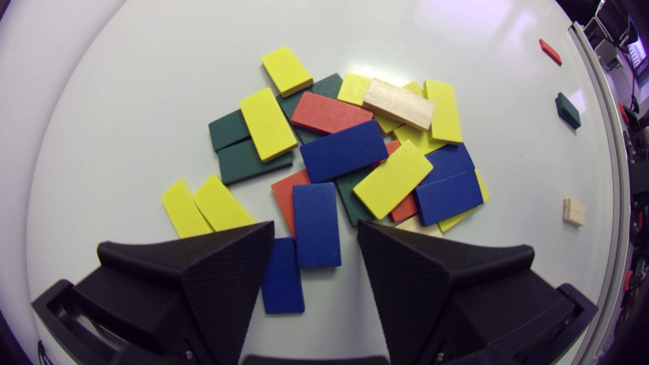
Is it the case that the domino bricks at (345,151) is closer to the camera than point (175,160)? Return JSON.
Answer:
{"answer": true}
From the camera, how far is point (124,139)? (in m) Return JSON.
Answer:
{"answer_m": 0.145}
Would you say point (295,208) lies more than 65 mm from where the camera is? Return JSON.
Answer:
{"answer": true}
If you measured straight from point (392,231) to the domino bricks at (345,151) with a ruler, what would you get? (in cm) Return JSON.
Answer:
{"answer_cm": 4.6}
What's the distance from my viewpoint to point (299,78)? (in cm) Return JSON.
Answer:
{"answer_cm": 13.3}
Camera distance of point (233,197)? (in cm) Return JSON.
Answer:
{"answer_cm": 12.2}
